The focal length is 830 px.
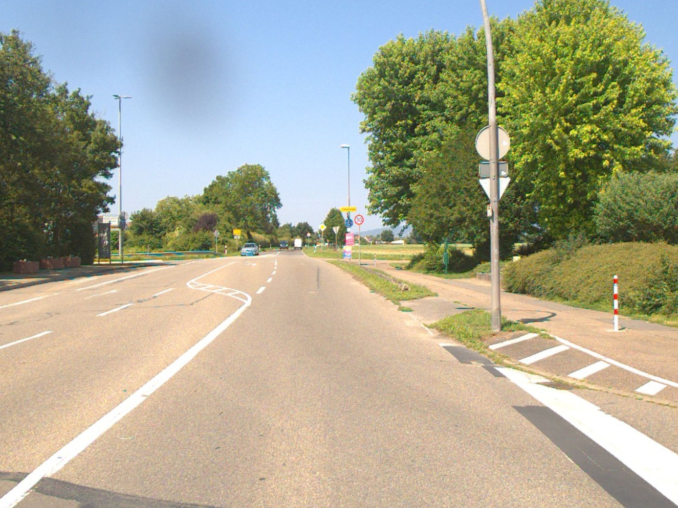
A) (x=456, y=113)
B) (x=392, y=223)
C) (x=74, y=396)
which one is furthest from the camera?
(x=392, y=223)

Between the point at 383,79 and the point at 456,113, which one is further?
the point at 383,79

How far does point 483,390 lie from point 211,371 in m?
3.24

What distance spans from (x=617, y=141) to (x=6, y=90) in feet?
91.5

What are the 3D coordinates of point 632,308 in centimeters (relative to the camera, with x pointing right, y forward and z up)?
(627, 1767, -111)

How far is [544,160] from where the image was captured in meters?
38.5

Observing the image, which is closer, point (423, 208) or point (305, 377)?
point (305, 377)

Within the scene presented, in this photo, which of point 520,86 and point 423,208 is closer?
point 520,86

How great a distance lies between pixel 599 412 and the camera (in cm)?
774

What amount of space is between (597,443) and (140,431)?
3.67m

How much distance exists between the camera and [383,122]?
52.0 metres

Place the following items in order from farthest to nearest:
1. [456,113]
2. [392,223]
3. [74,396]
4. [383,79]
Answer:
[392,223], [383,79], [456,113], [74,396]

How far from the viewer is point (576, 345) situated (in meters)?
12.3

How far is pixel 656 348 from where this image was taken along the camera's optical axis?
11748 mm

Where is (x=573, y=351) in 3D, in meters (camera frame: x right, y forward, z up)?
(3.31, 11.72, -1.32)

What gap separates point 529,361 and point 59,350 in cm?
659

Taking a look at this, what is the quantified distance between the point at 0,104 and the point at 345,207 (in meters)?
27.2

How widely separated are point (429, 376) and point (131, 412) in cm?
375

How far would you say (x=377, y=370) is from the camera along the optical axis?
403 inches

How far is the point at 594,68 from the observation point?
36.9 m

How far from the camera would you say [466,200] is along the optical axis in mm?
40422

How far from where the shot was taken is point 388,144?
2044 inches

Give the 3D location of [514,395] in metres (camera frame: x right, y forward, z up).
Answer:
(1.82, 8.61, -1.40)
